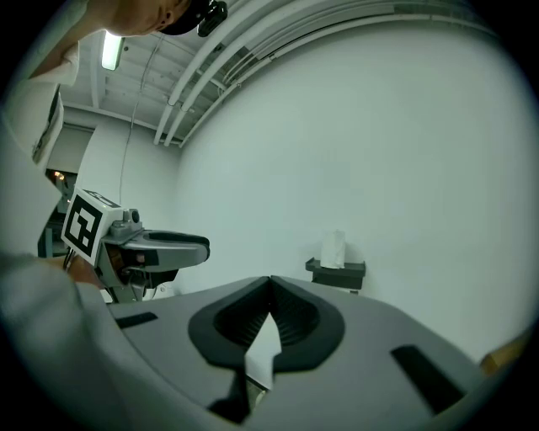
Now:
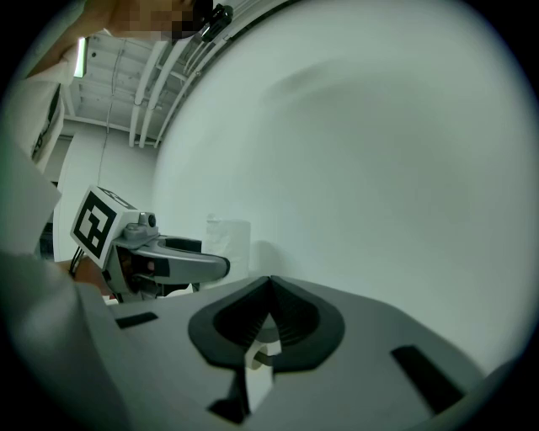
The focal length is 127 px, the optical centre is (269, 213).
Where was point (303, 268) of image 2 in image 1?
[360, 251]
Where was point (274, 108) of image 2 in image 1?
[345, 162]
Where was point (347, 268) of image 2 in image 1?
[380, 250]
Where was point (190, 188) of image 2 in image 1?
[261, 199]
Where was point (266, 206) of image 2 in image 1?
[341, 221]
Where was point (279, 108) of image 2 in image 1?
[348, 164]
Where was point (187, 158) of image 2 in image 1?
[250, 172]
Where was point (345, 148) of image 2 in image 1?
[382, 199]
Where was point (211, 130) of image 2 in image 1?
[283, 156]
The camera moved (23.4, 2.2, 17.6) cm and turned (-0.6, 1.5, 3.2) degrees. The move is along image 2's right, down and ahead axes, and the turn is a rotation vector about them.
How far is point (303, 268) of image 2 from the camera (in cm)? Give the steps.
Match in image 1: (360, 251)
Lens distortion: too large to triangulate
Depth ≈ 17.1 cm
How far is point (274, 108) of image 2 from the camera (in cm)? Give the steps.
Match in image 1: (345, 162)
Lens distortion: too large to triangulate
Depth ≈ 21.9 cm
